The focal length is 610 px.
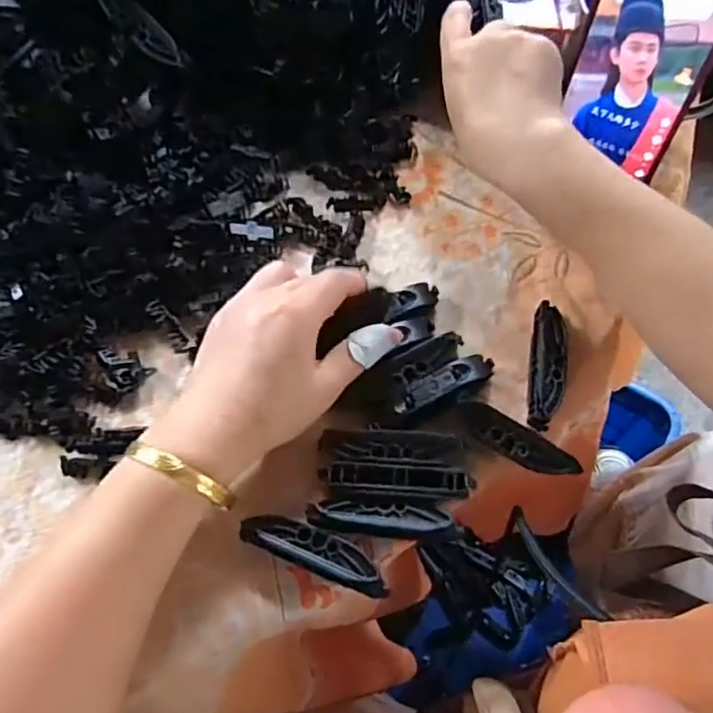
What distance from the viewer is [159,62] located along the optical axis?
15.81 inches

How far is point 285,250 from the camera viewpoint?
40.6 cm

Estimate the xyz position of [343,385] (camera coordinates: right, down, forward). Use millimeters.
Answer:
(-5, 16, 322)

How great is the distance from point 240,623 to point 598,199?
0.959 feet

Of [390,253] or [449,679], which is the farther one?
[449,679]

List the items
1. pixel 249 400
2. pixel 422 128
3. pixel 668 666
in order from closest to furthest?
1. pixel 668 666
2. pixel 249 400
3. pixel 422 128

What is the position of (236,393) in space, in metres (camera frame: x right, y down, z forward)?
(-0.054, 0.018, 0.294)

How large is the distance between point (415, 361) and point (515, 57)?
0.183 m

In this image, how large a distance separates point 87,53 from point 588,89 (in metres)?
0.303

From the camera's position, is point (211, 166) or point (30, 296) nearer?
point (30, 296)

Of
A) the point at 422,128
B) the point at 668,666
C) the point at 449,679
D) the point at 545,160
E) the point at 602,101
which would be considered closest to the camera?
the point at 668,666

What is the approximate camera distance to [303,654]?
44.8cm

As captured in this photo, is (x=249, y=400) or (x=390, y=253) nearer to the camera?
(x=249, y=400)

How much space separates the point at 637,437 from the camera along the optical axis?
0.954 metres

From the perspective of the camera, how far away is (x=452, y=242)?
0.406 m

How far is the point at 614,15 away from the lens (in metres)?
0.344

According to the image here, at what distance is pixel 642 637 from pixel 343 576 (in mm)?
143

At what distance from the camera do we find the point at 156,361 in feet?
1.253

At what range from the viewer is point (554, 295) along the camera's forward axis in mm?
381

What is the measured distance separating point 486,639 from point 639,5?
3.154ft

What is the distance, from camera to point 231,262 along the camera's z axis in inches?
15.64

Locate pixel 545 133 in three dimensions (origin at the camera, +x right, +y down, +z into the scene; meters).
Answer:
(0.107, -0.125, 0.339)

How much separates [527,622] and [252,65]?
95.0cm
